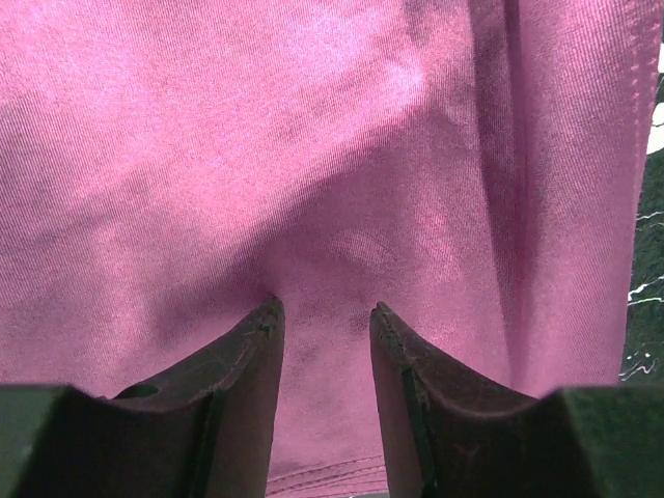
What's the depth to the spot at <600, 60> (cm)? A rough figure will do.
14 cm
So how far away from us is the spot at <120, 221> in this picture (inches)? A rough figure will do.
5 in
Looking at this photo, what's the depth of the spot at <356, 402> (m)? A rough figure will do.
0.16 m
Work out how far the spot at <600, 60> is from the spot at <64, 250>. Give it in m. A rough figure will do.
0.17 m
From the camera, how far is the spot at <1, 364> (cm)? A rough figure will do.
14 cm
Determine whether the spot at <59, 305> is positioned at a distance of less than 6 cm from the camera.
no
